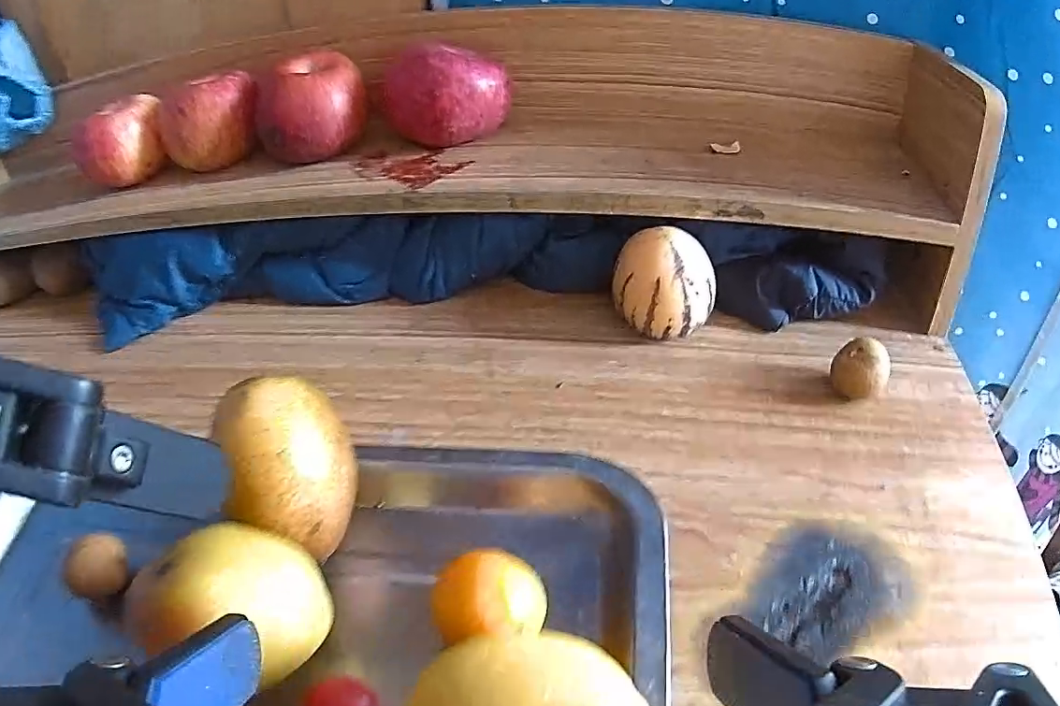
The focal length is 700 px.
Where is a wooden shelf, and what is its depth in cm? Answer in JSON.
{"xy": [757, 184], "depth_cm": 30.0}
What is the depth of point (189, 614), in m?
0.18
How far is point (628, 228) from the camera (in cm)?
33.2
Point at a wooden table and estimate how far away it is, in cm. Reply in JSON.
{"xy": [757, 446], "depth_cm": 27.4}
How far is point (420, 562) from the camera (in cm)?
25.0
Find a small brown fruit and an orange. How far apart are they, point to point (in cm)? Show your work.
Small brown fruit: at (97, 565), depth ≈ 23.6 cm
Orange: at (490, 596), depth ≈ 20.3 cm
Gap across the image ≈ 15.0 cm
Depth gap = 23.6 - 20.3 = 3.3 cm
Distance = √(gap across the image² + depth gap²) = √(15.0² + 3.3²) = 15.4 cm
